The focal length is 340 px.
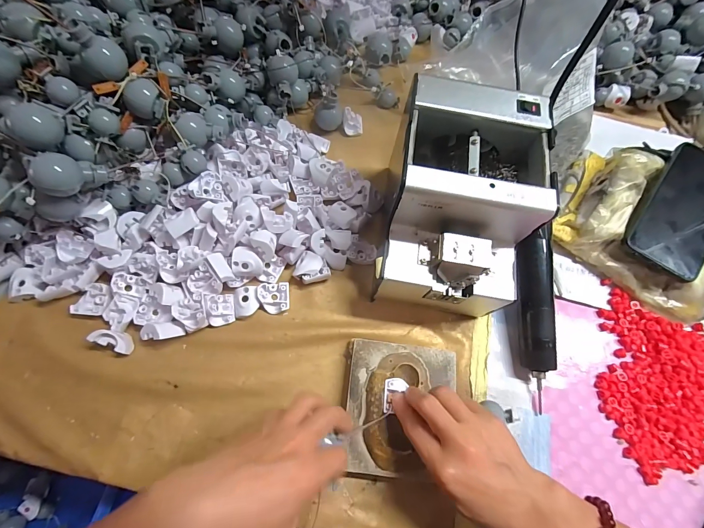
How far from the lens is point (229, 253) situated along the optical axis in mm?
354

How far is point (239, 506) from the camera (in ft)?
0.650

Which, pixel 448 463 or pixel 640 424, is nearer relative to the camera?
pixel 448 463

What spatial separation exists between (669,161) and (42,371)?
0.733 meters

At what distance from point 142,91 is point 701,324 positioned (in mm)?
672

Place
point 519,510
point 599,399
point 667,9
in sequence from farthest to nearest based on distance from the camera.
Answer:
point 667,9 → point 599,399 → point 519,510

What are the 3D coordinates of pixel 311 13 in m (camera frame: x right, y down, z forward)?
(-0.056, -0.347, 0.465)

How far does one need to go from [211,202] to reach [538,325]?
1.186 ft

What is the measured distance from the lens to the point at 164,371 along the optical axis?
0.333m

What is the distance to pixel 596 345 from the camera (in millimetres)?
380

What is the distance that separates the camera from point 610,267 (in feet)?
1.275

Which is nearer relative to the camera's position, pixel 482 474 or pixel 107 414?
pixel 482 474

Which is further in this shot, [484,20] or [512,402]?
[484,20]

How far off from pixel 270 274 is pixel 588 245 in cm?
36.8

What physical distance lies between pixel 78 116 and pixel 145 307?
0.198 meters

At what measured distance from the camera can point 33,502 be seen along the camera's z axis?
58.8cm

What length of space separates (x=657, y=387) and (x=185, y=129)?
572mm

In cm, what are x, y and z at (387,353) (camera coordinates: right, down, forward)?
(3.5, 8.9, 33.4)

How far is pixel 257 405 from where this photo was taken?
331mm

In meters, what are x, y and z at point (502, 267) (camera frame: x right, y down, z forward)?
(0.144, 0.003, 0.323)

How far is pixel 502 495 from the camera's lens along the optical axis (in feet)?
0.779

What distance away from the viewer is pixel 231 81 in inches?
15.77

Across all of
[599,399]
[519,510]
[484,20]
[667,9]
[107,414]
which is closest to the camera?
[519,510]
